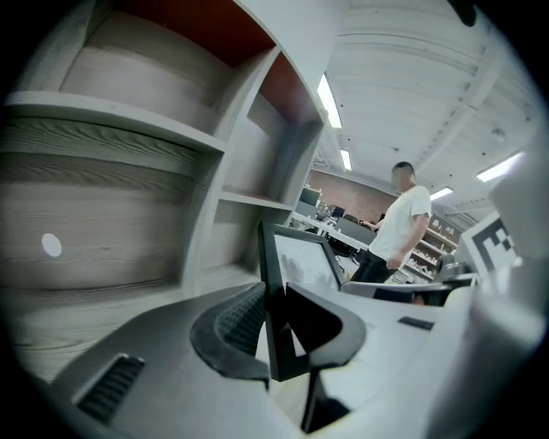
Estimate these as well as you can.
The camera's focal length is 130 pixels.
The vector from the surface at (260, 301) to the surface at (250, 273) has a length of 414 mm.
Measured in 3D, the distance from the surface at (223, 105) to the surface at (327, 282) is 307 mm.
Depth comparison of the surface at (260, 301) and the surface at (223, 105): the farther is the surface at (223, 105).
